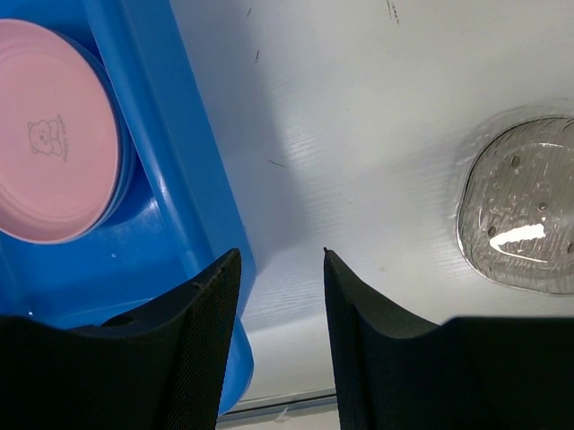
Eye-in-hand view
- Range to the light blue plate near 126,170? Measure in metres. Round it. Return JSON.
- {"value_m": 0.32}
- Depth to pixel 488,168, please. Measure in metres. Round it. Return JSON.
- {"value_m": 0.29}
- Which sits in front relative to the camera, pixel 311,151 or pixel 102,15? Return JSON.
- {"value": "pixel 102,15"}
